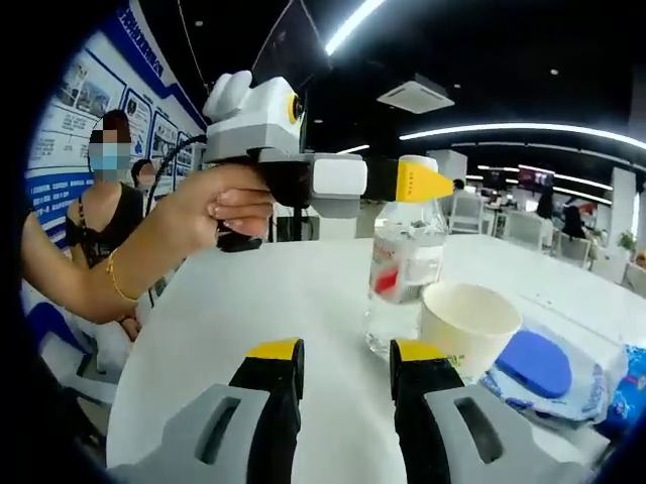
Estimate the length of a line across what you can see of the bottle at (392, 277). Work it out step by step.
Physical size ≈ 5.0 cm
Opposite edges: (370, 275), (434, 281)
Size in the image = √((434 − 370)² + (281 − 275)²) = 64 px
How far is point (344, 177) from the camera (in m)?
0.115
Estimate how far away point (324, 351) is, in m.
0.190
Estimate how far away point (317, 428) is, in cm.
10.7
